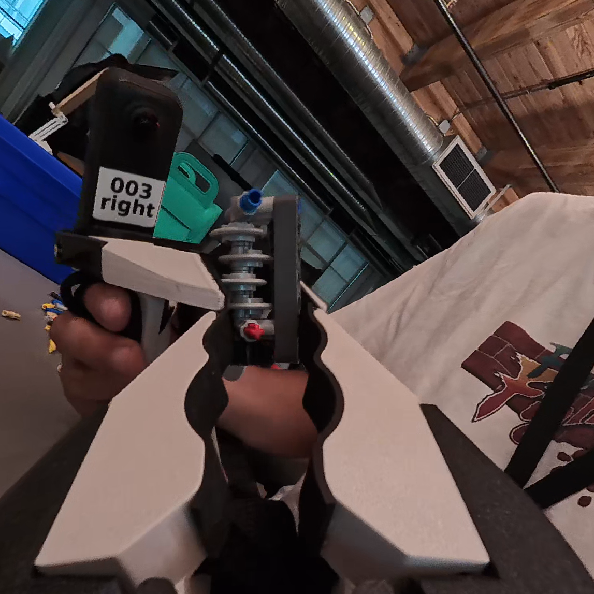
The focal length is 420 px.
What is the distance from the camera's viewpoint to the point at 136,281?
0.492 ft

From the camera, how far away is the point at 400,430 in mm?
86

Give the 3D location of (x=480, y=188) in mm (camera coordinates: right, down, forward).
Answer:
(1665, -919, 4197)

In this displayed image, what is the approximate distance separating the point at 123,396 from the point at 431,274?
0.391 m

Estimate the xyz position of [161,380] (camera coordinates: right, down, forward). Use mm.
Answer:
(-34, 21, 98)

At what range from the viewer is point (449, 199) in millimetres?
4251

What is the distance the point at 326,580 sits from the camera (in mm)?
250

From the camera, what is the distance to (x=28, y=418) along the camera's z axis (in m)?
0.241

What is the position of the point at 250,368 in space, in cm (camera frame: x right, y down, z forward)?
(-4.9, 7.8, 41.7)

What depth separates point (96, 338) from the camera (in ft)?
0.634

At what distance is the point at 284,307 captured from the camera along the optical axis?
133 millimetres

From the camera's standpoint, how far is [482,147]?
15.939ft

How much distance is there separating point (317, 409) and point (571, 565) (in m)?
0.060

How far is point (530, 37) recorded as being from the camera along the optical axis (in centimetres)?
301.1
